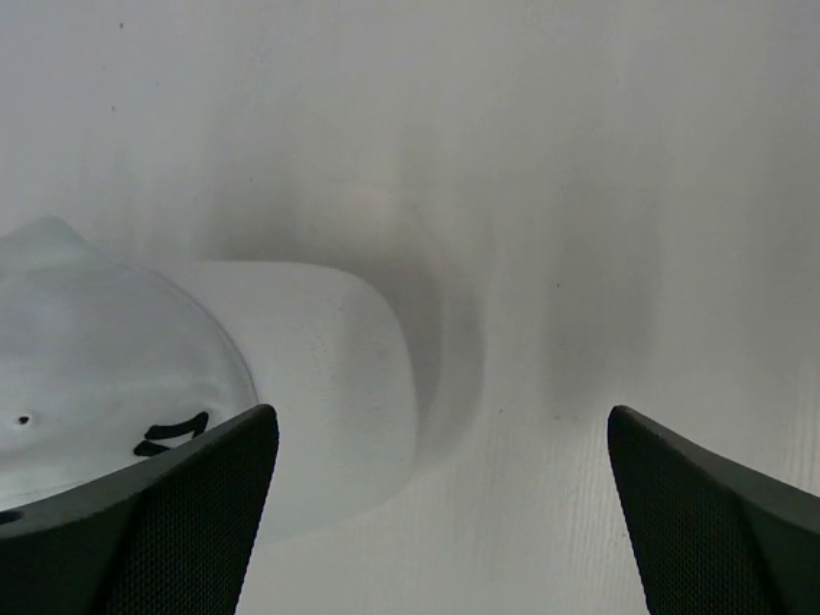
[request] What's the lateral misalignment of the white hat relative to the jaws?
[reply] Left: 13.5 cm.
[request] In gripper-forward terms, how far away is the white hat from the tips?
[reply] 5.6 cm.
